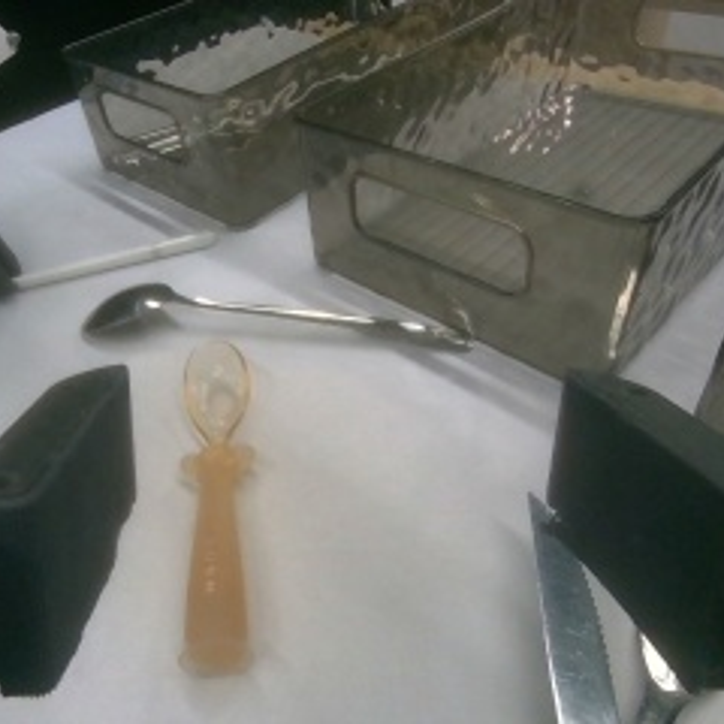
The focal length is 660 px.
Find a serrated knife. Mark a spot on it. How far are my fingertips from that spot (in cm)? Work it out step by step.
Where the fingertips would meet: pixel (334, 412), depth ≈ 11.2 cm
Serrated knife: pixel (568, 616), depth ≈ 17.4 cm
Forward = object depth − fingertip depth = 17.4 − 11.2 = 6.2 cm
Right of the fingertips ≈ 6.8 cm
Down from the fingertips ≈ 5.9 cm
Total distance = √(forward² + right² + down²) = √(6.2² + 6.8² + 5.9²) = 10.9 cm
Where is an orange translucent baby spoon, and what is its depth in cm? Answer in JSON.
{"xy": [218, 384], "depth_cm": 27.7}
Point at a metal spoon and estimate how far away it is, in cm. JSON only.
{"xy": [140, 303], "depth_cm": 31.9}
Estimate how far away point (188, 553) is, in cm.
22.0
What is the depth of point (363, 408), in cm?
25.7
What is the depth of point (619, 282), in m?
0.212
